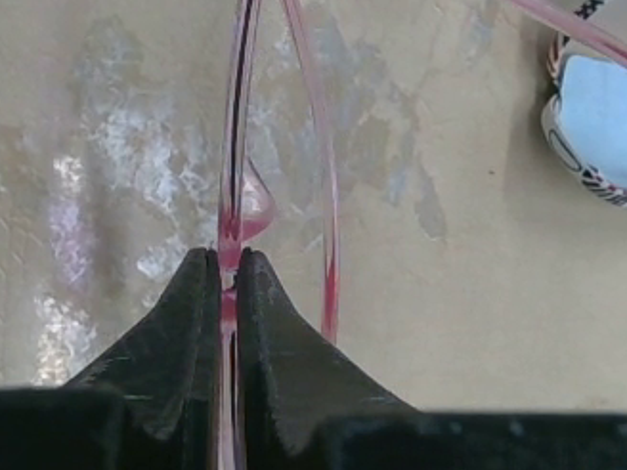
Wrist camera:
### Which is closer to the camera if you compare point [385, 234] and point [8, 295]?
point [8, 295]

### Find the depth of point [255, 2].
28.2 centimetres

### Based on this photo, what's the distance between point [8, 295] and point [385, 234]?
15.4 centimetres

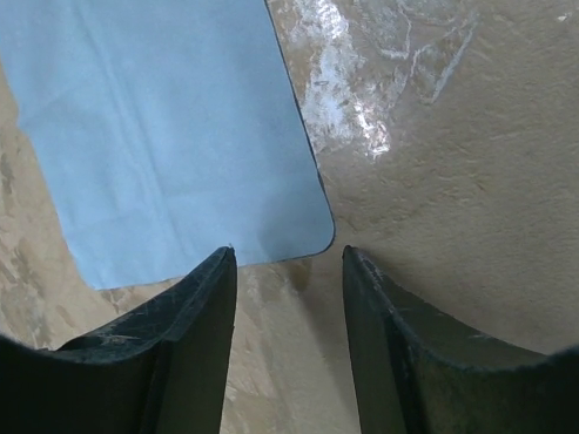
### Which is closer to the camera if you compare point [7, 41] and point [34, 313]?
point [7, 41]

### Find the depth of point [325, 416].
17.6 centimetres

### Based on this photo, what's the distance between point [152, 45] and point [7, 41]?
8.3 centimetres

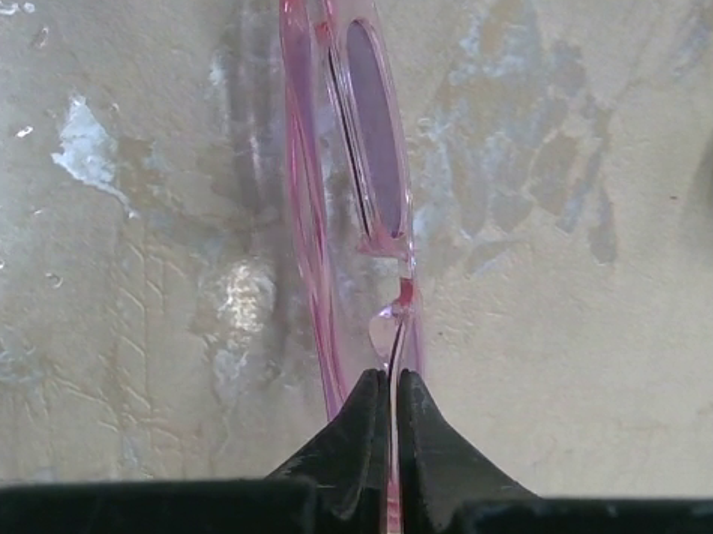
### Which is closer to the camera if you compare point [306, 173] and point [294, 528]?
point [294, 528]

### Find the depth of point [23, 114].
16.4 centimetres

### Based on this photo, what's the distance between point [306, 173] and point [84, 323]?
8.3 centimetres

